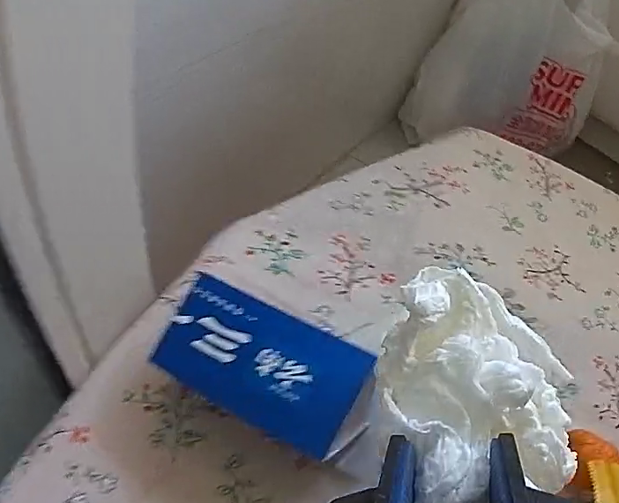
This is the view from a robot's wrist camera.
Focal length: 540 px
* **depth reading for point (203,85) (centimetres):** 46.2
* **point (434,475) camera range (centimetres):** 11.2
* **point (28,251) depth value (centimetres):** 21.6
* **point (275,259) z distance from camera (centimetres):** 36.1
